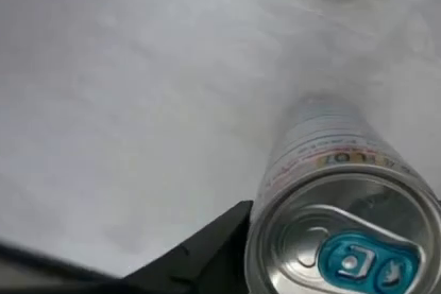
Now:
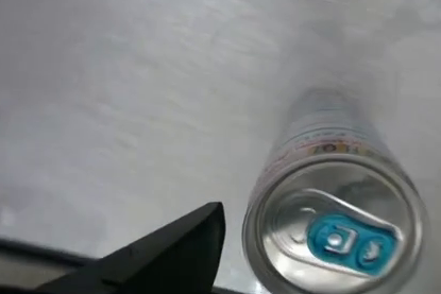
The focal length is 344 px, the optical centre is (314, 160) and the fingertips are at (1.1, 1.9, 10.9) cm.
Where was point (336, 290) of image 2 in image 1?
out of view
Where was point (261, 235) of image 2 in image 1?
[265, 259]
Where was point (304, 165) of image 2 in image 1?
[314, 177]
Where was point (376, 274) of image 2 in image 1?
out of view
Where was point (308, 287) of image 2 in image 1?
out of view
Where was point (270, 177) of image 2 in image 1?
[274, 192]
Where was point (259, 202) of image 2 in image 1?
[262, 221]
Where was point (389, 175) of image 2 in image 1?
[411, 188]
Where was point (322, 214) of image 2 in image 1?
[336, 233]
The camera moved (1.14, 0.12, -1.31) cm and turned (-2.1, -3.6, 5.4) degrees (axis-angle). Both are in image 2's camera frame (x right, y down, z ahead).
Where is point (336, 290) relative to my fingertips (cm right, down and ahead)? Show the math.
Match in image 1: out of view, so can't triangulate
Depth by eye ≈ 9.9 cm
Right of the camera = (x − centre x) × depth / focal length = (336 − 314) × 9.9 / 344 = 0.6 cm
Down from the camera = (y − centre y) × depth / focal length = (290 − 160) × 9.9 / 344 = 3.7 cm
From the fingertips = (right, down, depth) − fingertips = (0.6, 3.7, 9.9) − (1.1, 1.9, 10.9) = (-0.5, 1.8, -1.0) cm
Between the fingers? maybe
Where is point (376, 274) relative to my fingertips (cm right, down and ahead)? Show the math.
Match in image 1: out of view, so can't triangulate
Depth by eye ≈ 9.7 cm
Right of the camera = (x − centre x) × depth / focal length = (376 − 314) × 9.7 / 344 = 1.7 cm
Down from the camera = (y − centre y) × depth / focal length = (274 − 160) × 9.7 / 344 = 3.2 cm
From the fingertips = (right, down, depth) − fingertips = (1.7, 3.2, 9.7) − (1.1, 1.9, 10.9) = (0.6, 1.3, -1.2) cm
Between the fingers? yes
